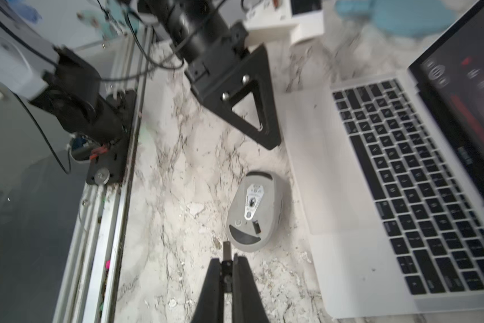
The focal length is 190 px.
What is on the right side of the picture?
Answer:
It's an open laptop with black keys.
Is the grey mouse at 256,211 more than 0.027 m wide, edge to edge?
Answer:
Yes.
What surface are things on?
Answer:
They are on a pale surface with a marble pattern.
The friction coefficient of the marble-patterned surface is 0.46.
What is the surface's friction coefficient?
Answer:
The surface's friction coefficient is 0.46.
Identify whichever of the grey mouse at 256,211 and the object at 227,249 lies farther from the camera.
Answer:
grey mouse
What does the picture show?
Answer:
A robot's gripper is over a marble-patterned surface with a grey, rounded device, an open laptop and black robotic parts around it.
